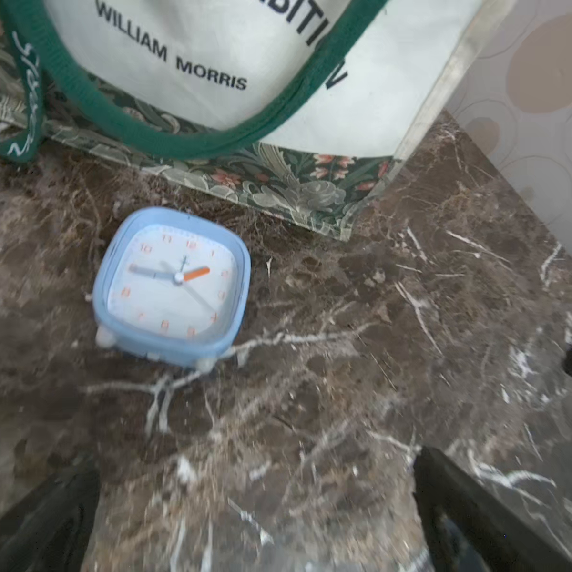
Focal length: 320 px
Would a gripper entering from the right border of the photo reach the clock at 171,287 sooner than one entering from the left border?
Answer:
No
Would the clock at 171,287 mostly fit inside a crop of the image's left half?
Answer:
Yes
